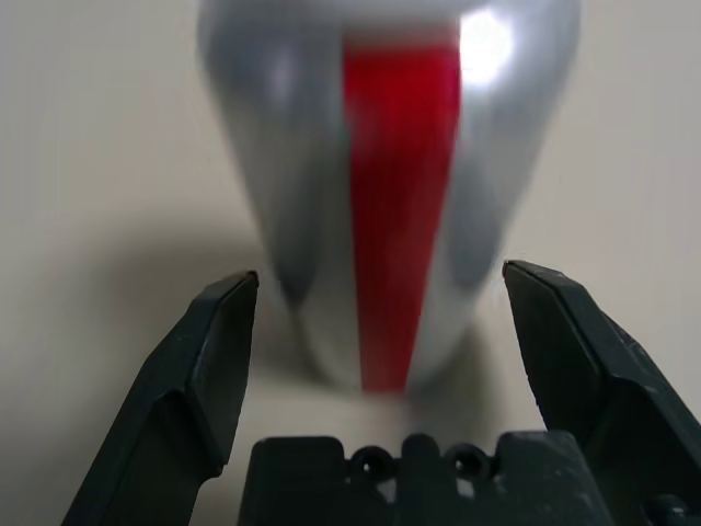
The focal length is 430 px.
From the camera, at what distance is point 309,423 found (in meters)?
0.137

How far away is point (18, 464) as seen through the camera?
13.3cm

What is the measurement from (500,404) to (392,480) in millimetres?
89

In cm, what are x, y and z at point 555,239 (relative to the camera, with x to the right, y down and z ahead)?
(8.2, -1.1, 17.4)

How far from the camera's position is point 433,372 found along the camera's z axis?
0.145 m

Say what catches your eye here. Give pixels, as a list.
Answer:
- silver bottle (385, 166)

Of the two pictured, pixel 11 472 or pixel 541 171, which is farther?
pixel 541 171

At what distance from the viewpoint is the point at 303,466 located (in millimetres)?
63

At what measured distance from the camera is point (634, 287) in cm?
16.0

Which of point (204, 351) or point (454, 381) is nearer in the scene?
point (204, 351)

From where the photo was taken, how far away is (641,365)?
76mm

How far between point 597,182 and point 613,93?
6.9 cm

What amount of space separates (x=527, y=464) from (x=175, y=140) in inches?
8.38

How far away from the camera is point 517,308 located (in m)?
0.112

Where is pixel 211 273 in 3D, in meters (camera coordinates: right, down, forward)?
(-0.055, 0.003, 0.169)

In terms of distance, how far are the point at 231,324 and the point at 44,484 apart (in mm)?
88

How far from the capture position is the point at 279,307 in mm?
160

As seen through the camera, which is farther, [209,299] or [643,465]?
[209,299]
